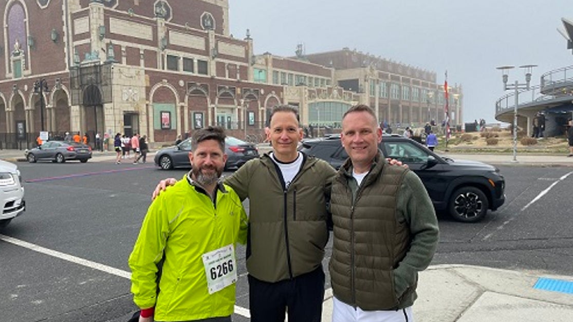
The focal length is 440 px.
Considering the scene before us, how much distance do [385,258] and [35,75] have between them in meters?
55.0

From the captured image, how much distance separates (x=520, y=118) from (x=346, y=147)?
5378cm

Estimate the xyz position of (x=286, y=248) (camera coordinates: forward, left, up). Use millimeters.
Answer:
(2805, 0, -556)

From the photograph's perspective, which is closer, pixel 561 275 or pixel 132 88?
pixel 561 275

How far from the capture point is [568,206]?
955cm

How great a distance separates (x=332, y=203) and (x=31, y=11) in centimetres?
5758

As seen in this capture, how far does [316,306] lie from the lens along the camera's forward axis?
291cm

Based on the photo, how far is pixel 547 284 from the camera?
499 cm

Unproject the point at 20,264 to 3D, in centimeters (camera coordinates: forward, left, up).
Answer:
(623, 375, -146)

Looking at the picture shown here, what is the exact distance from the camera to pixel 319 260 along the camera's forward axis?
2894 millimetres

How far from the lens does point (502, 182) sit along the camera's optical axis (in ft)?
27.8

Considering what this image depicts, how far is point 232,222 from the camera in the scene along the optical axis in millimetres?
2788

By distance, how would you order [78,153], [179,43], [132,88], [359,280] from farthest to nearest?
1. [179,43]
2. [132,88]
3. [78,153]
4. [359,280]

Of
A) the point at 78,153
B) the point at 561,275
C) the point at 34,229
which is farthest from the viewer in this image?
the point at 78,153

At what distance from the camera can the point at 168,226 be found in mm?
2574

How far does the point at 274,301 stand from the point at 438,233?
110 cm

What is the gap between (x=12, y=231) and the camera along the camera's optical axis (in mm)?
8288

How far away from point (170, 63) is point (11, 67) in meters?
19.5

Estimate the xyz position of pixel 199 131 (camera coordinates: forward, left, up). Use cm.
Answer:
(275, 54, 19)

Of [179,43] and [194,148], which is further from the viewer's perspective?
[179,43]

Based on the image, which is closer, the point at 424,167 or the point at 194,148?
the point at 194,148

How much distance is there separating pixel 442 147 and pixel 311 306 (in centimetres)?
3181

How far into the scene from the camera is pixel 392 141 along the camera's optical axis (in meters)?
8.83
